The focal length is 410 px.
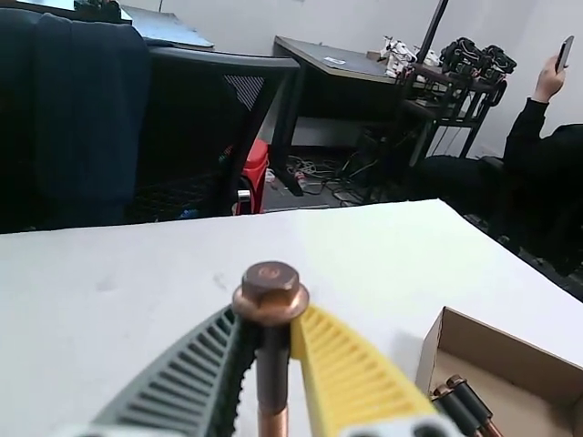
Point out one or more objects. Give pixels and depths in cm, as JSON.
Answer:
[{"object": "bolt", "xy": [271, 289], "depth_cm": 11.7}]

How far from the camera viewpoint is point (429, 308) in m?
0.579

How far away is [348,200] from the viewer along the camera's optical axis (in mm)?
2262

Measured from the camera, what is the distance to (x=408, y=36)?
8.432 ft

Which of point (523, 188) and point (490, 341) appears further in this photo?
point (523, 188)

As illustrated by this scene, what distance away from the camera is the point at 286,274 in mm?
122

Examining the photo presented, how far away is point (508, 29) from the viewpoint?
239.8 centimetres

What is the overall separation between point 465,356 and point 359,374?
47.8cm

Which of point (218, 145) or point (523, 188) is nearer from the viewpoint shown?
point (218, 145)

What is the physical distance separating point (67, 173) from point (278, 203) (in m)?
1.477

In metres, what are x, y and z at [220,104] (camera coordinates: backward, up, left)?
(-0.765, 0.216, 0.133)

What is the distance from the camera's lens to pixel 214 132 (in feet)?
2.660

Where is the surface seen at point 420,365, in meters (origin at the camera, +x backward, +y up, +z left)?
(-0.479, -0.168, -0.148)

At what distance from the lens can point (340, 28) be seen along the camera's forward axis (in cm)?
241.1

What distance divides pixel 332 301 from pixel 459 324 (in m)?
0.156

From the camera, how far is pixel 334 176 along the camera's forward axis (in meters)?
2.483

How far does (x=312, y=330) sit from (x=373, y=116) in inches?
104.99
